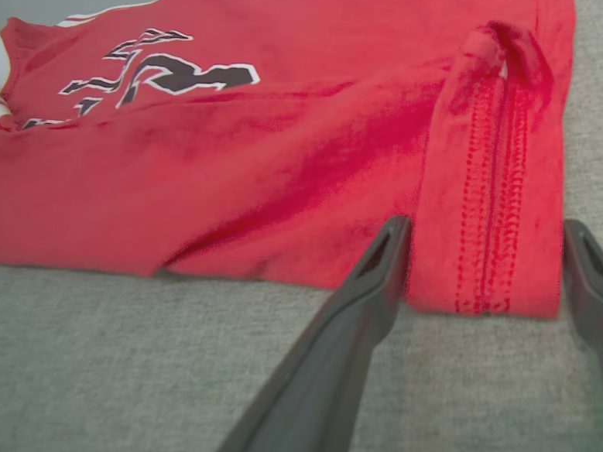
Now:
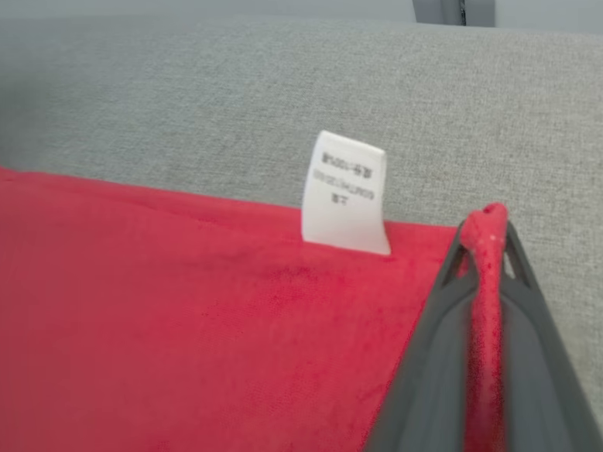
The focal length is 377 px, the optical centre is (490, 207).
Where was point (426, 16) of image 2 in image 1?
out of view
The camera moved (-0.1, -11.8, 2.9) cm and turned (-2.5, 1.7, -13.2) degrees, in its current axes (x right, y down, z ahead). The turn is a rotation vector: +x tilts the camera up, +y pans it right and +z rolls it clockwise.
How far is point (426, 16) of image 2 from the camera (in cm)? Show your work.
Match in image 1: out of view, so can't triangulate
Estimated depth ≈ 49.7 cm
